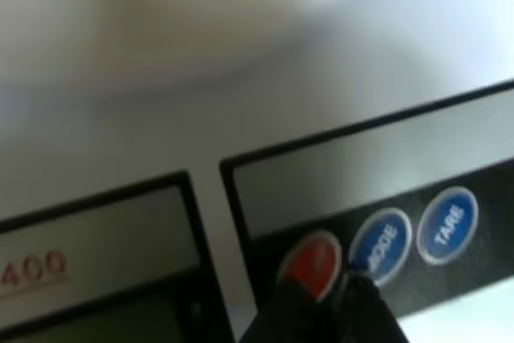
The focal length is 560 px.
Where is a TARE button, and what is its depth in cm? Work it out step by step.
Pixel: (448, 224)
Edge pixels: (435, 263), (461, 187)
Apparent span = sqrt((461 - 435)^2 + (263 - 187)^2) = 80 px
True span ≈ 1.6 cm
Distance = focal length * true span / apparent span = 560 * 1.6 / 80 = 11.2 cm
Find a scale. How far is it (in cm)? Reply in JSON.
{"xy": [38, 234], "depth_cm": 9.1}
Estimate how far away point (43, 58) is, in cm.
9.2
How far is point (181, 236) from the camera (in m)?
0.097
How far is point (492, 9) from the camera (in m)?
0.113
